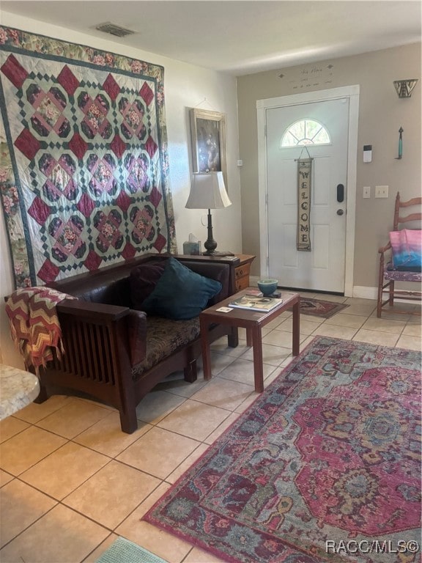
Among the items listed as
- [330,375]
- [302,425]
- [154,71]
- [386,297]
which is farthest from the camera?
[386,297]

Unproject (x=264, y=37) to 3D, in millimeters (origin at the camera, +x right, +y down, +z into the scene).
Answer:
(407, -1870, 3232)

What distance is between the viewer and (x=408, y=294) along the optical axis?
3938 millimetres

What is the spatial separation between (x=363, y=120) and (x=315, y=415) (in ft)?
9.79

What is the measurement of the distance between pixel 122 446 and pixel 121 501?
398 mm

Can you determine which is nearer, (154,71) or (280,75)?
(154,71)

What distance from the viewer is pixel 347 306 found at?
4242 mm

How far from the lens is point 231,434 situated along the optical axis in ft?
7.45

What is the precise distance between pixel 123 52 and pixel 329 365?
2.84 metres

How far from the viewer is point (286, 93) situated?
14.4ft

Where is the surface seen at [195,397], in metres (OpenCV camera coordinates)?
(-0.10, 0.74, 2.68)

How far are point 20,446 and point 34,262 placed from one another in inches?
43.9

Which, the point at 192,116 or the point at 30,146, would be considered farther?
the point at 192,116

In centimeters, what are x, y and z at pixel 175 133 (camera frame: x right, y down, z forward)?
(-33, -137, 389)

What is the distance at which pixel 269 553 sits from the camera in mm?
1558

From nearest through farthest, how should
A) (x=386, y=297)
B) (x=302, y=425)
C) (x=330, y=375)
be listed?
(x=302, y=425), (x=330, y=375), (x=386, y=297)

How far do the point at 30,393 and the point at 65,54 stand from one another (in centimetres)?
258

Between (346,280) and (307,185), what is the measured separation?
3.59 feet

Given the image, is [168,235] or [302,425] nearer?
[302,425]

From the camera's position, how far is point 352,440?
2.16 metres

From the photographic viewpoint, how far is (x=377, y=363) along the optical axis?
2.97 metres

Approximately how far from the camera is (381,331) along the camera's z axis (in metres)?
3.55

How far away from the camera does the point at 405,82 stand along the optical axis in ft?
12.2
